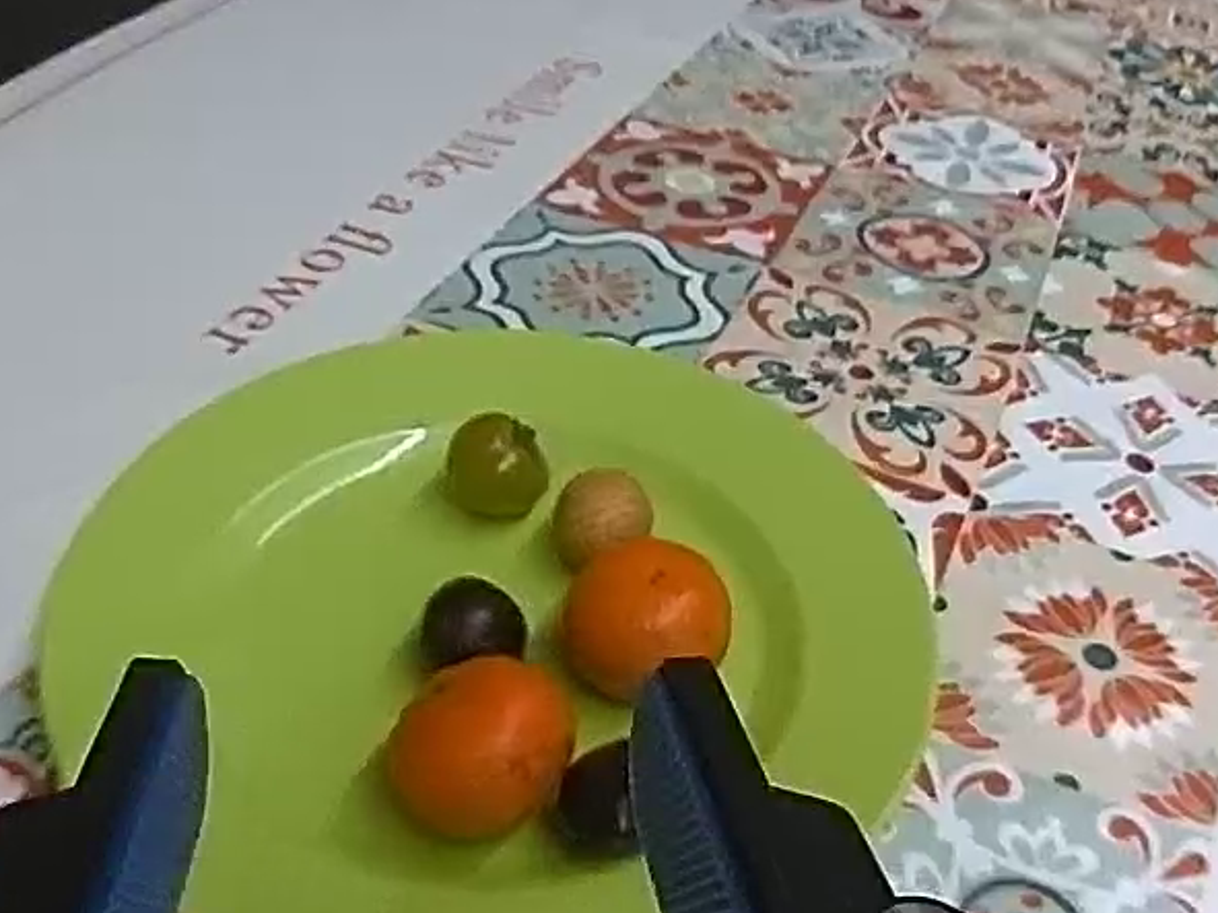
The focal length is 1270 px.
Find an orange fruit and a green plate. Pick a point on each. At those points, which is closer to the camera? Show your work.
Orange fruit: at (646, 606), depth ≈ 28.0 cm
Green plate: at (279, 543), depth ≈ 34.3 cm
Compare the depths: 28.0 < 34.3
Closer to the camera: orange fruit
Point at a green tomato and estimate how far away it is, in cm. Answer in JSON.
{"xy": [497, 468], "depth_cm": 33.9}
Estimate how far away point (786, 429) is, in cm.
35.0
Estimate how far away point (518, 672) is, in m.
0.261
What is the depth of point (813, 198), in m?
0.497
